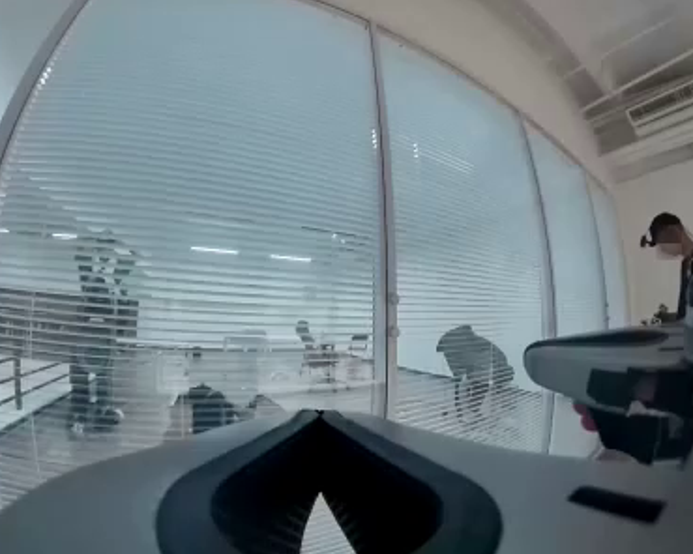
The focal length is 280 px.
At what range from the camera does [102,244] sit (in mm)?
464

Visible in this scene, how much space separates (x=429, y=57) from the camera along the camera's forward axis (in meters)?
1.08

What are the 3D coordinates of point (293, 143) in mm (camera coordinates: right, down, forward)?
(-139, -363, 711)

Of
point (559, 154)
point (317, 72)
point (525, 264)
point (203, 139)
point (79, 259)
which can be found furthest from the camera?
point (559, 154)

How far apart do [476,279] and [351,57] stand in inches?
35.87

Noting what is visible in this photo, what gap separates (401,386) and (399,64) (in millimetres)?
1180

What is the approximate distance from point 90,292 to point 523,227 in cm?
154.1

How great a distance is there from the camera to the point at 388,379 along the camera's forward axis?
0.76 m

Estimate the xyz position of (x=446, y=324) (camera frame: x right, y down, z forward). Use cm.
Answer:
(32.4, 15.3, 88.8)

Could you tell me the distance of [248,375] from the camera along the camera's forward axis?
0.59 metres

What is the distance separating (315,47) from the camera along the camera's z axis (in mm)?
791

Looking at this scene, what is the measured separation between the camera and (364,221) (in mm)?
790

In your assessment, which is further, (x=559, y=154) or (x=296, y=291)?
(x=559, y=154)

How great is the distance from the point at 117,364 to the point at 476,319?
105.7 cm

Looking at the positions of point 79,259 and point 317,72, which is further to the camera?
point 317,72

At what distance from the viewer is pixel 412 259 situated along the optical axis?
854 mm

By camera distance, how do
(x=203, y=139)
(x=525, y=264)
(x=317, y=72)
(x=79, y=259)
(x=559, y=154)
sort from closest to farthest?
(x=79, y=259) → (x=203, y=139) → (x=317, y=72) → (x=525, y=264) → (x=559, y=154)

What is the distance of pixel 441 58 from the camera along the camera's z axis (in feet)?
3.65

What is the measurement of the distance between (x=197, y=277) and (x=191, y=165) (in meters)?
0.27

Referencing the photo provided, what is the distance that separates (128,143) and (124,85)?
0.18 m

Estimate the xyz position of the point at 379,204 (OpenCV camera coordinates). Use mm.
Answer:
(98, -212, 819)

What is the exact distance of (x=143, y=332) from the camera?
0.49m
